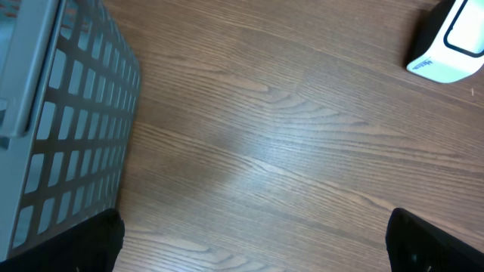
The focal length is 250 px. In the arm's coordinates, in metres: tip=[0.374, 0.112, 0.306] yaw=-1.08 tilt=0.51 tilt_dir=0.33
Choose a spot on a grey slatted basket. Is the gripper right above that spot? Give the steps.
Grey slatted basket: at (66, 123)
Going straight down, the gripper lands at: (225, 165)
Gap right in the picture: about -0.123 m
Gap up in the picture: about 0.046 m
Picture right, in the arm's axes = (cos(yaw), sin(yaw)) = (cos(-1.08), sin(-1.08)) = (0.471, -0.882)
Picture up, in the arm's axes = (-sin(yaw), cos(yaw)) = (0.882, 0.471)
Move = gap right * picture right + gap up * picture up = -0.123 * (0.471, -0.882) + 0.046 * (0.882, 0.471) = (-0.017, 0.130) m
New position = tip + move = (0.374, 0.112) + (-0.017, 0.130) = (0.357, 0.242) m
Distance to move = sqrt((-0.017)^2 + 0.130^2) = 0.131 m
Lined up (within 0.02 m)? 0.131 >= 0.02, so no
